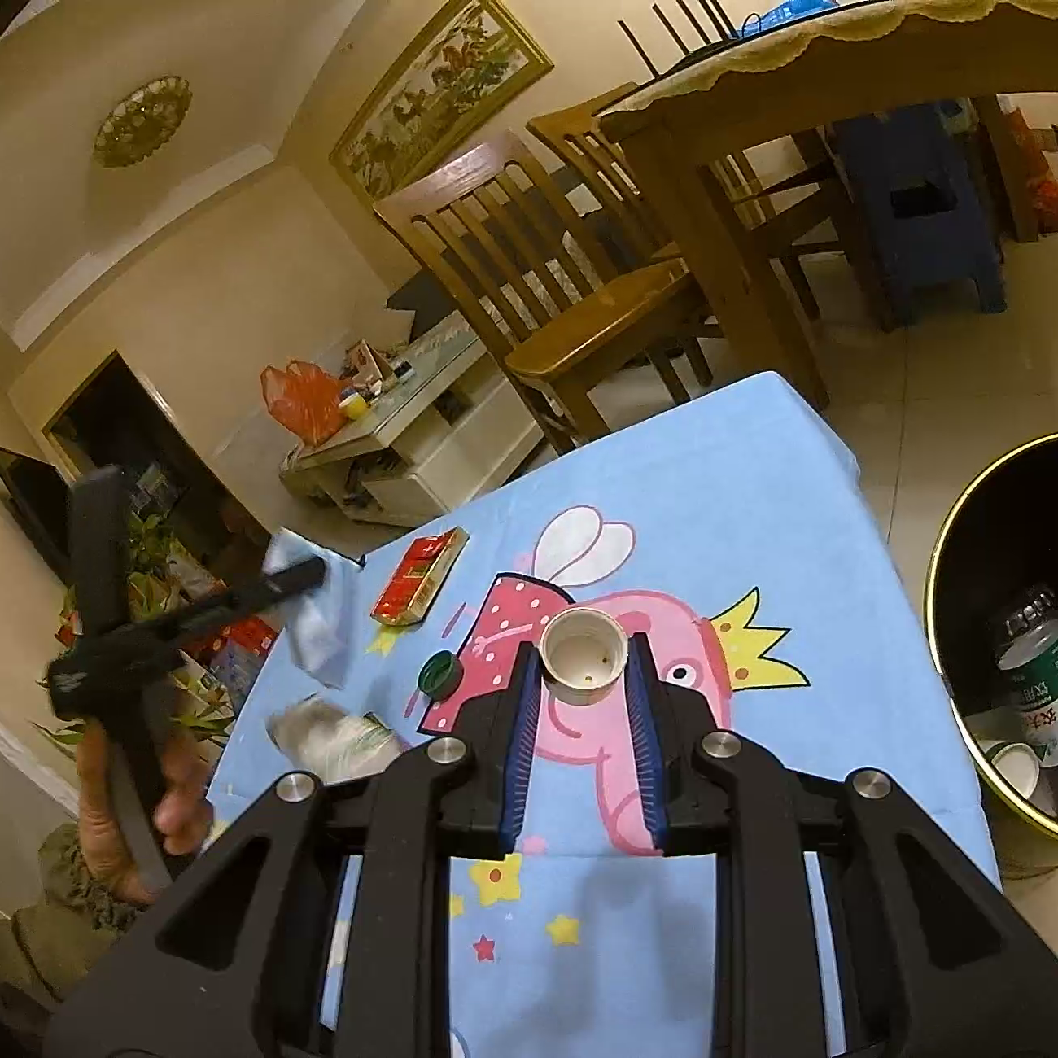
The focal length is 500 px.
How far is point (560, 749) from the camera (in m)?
0.222
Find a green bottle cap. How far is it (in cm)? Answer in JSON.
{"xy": [439, 676], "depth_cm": 29.3}
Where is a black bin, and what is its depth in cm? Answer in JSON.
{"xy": [948, 522], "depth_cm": 21.4}
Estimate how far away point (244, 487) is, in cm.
279.2
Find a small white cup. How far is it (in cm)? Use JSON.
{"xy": [582, 656], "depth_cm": 12.5}
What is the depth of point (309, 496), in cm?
291.9
